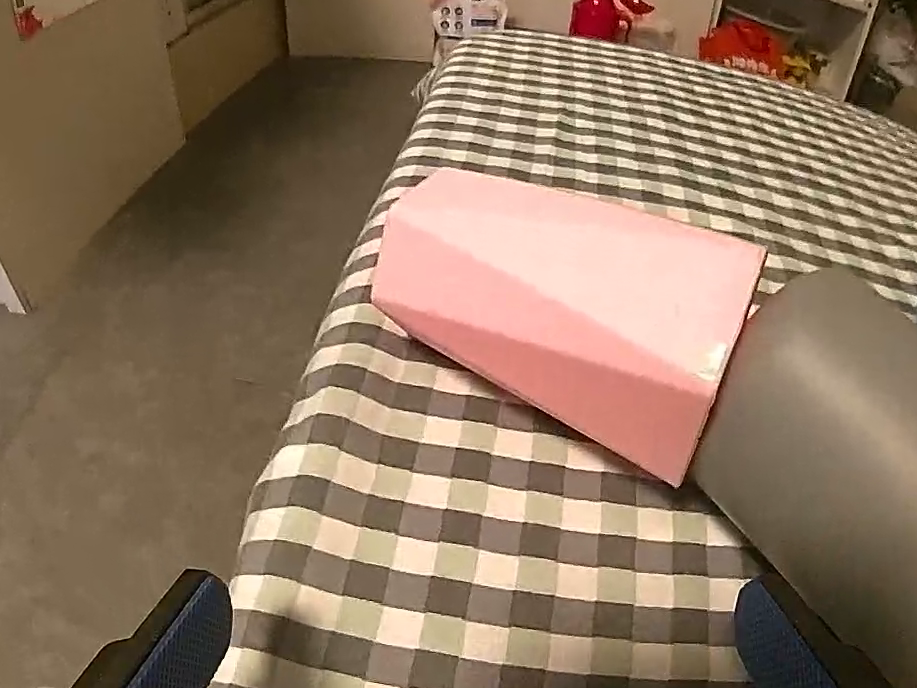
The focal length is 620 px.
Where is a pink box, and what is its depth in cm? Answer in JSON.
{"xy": [565, 307], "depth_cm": 13.5}
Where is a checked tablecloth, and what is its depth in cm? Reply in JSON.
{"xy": [505, 599], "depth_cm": 14.1}
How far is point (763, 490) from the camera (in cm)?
12.3
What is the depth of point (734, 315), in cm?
12.0
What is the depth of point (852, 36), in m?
1.418
